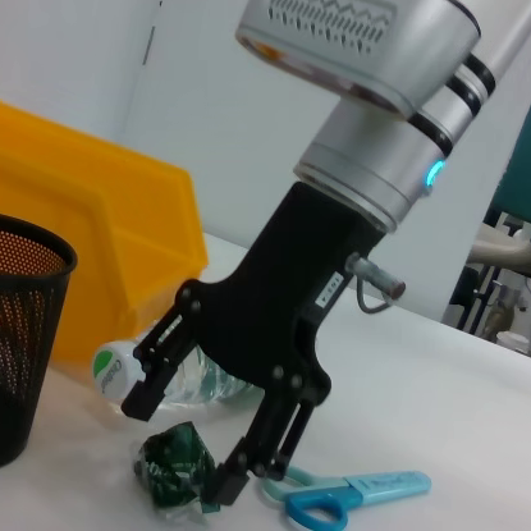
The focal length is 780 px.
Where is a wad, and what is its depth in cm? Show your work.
Location: (178, 470)
Opposite edges: (150, 494), (212, 458)
Apparent size = √((212 - 150)² + (494 - 458)²) = 72 px
Physical size ≈ 3.5 cm
Depth = focal length · physical size / apparent size = 780 · 3.5 / 72 = 37.9 cm
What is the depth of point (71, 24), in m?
0.706
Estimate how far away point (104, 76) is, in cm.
81.2
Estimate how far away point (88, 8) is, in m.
0.725
